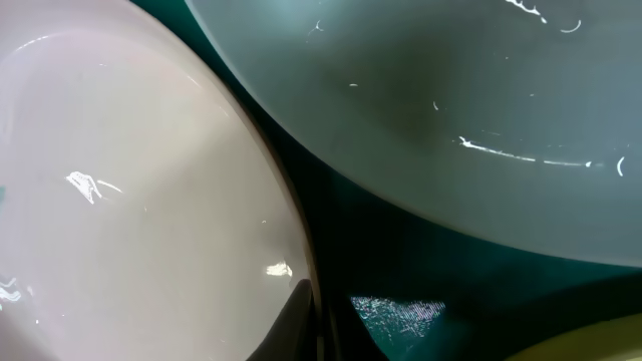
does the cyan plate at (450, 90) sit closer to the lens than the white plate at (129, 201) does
Yep.
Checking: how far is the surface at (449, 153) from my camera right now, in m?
Around 0.09 m.
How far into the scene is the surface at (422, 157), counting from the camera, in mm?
Around 88 mm.
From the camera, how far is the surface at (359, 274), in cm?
Around 11 cm.
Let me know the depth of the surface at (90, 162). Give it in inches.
Around 5 in.
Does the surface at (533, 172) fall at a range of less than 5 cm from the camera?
Nope.
